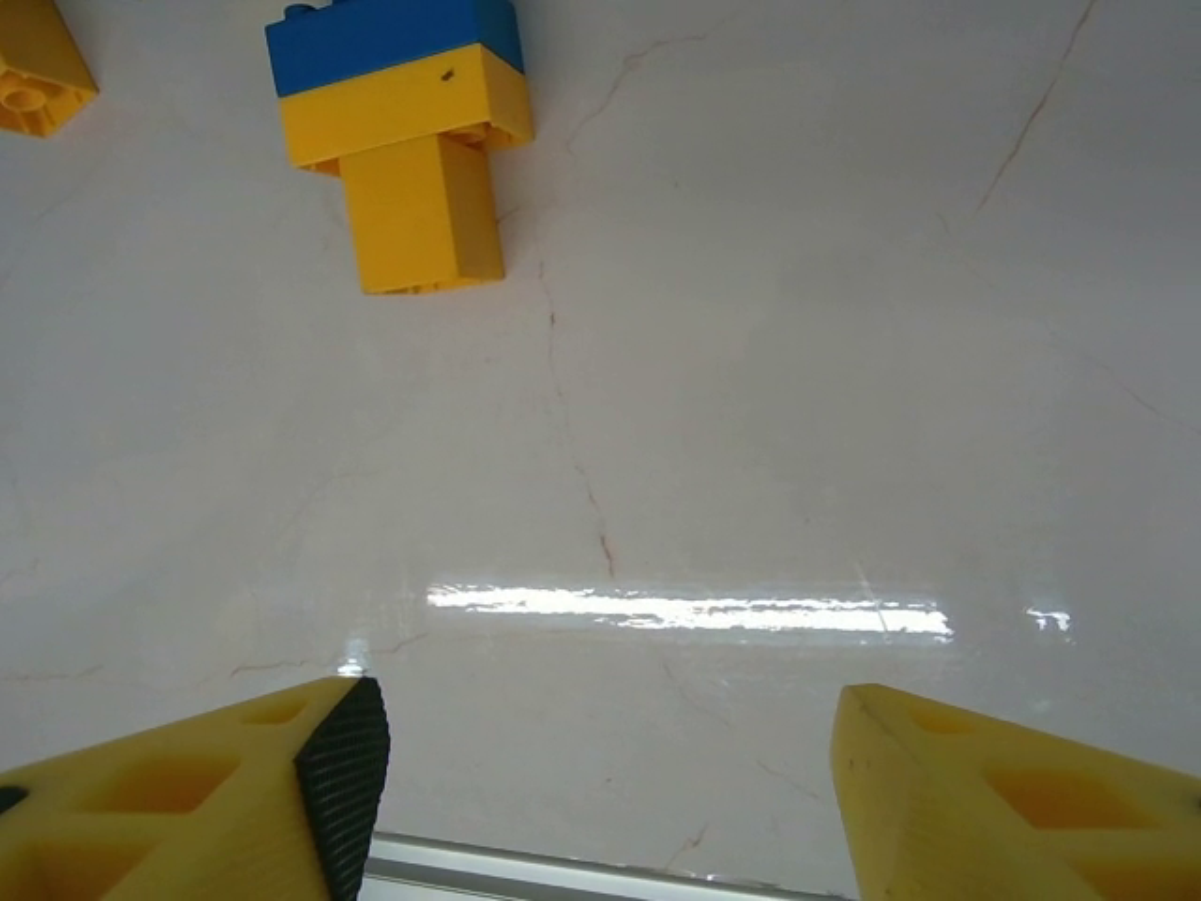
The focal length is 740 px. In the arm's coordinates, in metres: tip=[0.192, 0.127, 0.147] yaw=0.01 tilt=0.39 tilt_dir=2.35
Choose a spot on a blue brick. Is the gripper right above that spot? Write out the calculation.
Blue brick: pixel (351, 38)
Where the gripper would land: (728, 480)
Offset right in the picture ~ -0.102 m
Offset up in the picture ~ 0.122 m
Picture right, in the arm's axes = (cos(yaw), sin(yaw)) = (cos(0.01), sin(0.01)) = (1.000, 0.010)
Picture up, in the arm's axes = (-sin(yaw), cos(yaw)) = (-0.010, 1.000)
Move = offset right * picture right + offset up * picture up = -0.102 * (1.000, 0.010) + 0.122 * (-0.010, 1.000) = (-0.103, 0.121) m
New position = tip + move = (0.192, 0.127) + (-0.103, 0.121) = (0.089, 0.248) m
Distance to move = sqrt((-0.103)**2 + 0.121**2) = 0.159 m
Lined up (within 0.02 m)? 0.159 >= 0.02, so no
